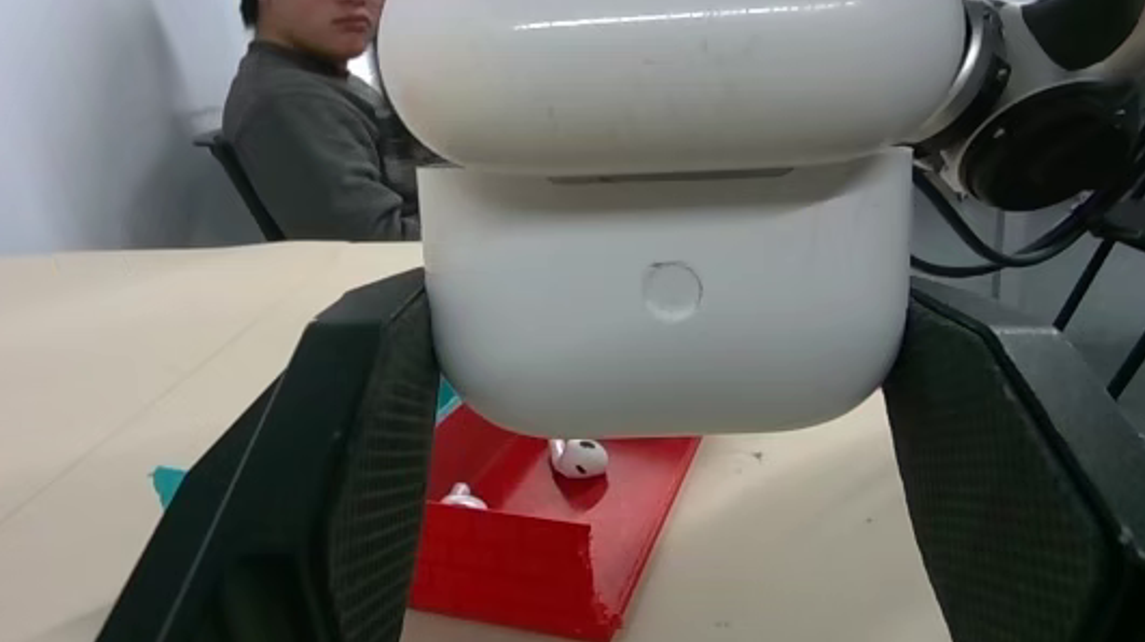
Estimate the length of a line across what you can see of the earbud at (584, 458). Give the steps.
Actual size ~ 2.1 cm
Edge pixels: (550, 458), (607, 458)
Size in pixels = 607 - 550 = 57 px
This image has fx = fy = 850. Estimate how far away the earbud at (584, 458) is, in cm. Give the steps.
Distance = focal length * actual size / size in pixels = 850 * 2.1 / 57 = 31.3 cm
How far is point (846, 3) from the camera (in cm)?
7.0
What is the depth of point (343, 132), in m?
0.932
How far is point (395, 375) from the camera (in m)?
0.078
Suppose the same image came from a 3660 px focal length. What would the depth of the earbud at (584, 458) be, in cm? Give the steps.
Distance = focal length * actual size / size in pixels = 3660 * 2.1 / 57 = 134.8 cm
